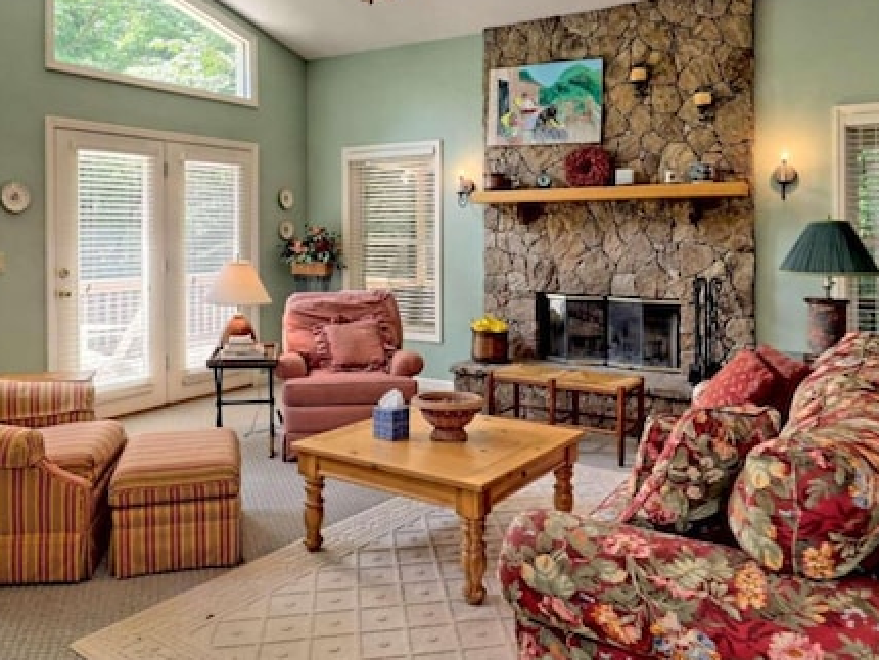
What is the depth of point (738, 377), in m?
2.721
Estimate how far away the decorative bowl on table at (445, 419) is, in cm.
339.6
